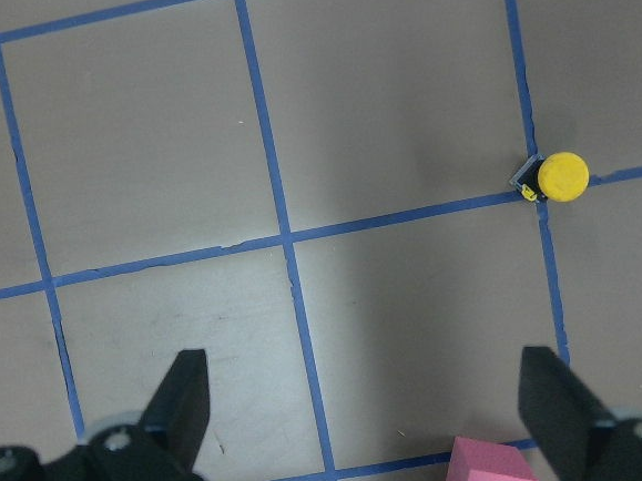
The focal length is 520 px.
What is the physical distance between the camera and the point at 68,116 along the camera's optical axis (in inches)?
19.38

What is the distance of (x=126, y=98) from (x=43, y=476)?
449 mm

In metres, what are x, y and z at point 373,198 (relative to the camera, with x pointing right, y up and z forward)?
(0.049, 0.039, 0.485)

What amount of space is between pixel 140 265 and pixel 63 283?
78mm

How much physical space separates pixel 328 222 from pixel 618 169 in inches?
10.67

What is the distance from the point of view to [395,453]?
0.505 meters

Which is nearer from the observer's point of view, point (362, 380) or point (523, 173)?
point (523, 173)

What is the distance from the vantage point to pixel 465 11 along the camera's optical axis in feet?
1.532

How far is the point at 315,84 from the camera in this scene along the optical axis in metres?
0.479

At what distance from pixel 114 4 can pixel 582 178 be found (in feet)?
1.437

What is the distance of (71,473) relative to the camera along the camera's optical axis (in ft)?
0.319

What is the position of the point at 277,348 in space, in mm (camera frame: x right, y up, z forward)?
(-42, -104, 502)

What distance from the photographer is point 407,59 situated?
473mm

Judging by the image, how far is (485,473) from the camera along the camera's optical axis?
0.441 meters

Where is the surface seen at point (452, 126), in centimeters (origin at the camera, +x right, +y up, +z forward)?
(12.2, 10.5, 47.6)

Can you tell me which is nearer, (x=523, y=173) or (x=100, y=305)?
(x=523, y=173)

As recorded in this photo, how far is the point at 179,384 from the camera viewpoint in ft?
0.403

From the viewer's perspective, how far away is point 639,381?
1.602 ft

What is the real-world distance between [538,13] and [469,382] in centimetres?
34.7

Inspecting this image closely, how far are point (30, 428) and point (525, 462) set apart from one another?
47.6cm
